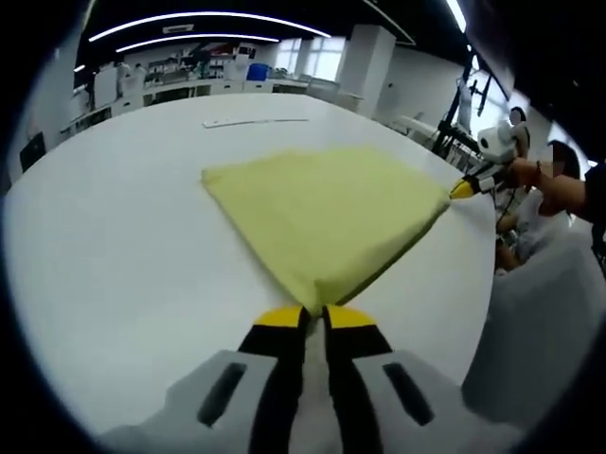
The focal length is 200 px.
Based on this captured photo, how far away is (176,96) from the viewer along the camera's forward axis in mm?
2028

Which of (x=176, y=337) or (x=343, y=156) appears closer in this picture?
(x=176, y=337)

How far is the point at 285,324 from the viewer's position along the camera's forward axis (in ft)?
0.295

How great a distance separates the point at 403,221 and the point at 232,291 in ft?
0.680

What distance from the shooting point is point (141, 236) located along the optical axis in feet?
0.459

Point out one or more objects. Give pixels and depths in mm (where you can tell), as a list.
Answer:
- round white table (124,255)
- thin pale strip (254,120): 453 mm
- pale yellow folded cloth garment (327,212): 214 mm

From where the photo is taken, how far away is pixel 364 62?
3.069 metres

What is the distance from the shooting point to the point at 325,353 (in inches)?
4.34

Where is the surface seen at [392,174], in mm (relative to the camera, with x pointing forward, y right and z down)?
(337, 148, -89)

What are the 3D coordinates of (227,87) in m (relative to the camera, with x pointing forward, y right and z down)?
(1.751, -0.960, -1.553)

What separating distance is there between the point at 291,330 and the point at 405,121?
245.2cm

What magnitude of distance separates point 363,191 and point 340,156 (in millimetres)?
113

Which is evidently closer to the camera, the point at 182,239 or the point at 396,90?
the point at 182,239

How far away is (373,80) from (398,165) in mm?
4348

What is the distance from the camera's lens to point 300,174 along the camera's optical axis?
0.268 m

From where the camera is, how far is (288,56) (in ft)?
15.806

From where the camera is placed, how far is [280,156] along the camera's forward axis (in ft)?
0.990
